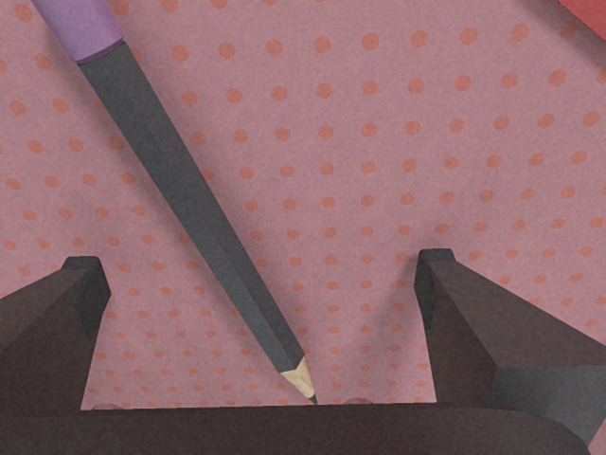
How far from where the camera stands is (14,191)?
10.9 cm

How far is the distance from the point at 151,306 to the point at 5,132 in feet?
0.180

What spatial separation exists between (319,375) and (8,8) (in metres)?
0.119

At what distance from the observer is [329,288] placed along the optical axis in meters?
0.125

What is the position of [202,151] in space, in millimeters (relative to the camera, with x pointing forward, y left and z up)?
(101, 21, 16)

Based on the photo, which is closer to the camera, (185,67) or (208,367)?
(185,67)

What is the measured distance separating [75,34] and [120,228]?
0.049m

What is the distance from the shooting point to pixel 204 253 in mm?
106

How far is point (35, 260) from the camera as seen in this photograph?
12.1 cm

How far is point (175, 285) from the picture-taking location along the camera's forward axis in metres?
0.126

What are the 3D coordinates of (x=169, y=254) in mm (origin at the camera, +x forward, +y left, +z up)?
(119, 33, -7)

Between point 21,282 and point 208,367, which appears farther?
point 208,367

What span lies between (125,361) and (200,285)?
1.65 inches

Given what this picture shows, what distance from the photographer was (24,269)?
0.123m

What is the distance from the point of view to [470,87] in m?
0.092

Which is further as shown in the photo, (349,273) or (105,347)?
(105,347)

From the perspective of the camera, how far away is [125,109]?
86mm
